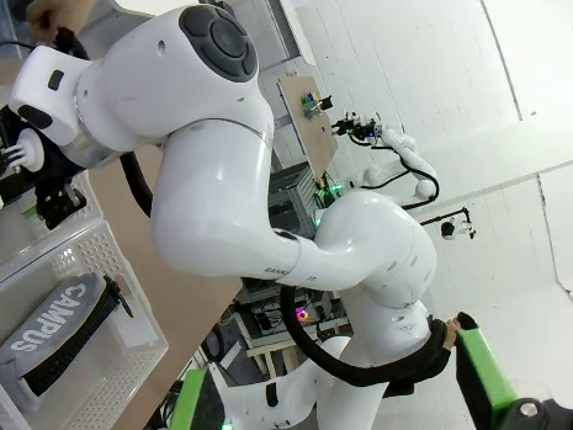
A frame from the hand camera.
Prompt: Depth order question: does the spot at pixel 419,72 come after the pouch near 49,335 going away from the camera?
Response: Yes

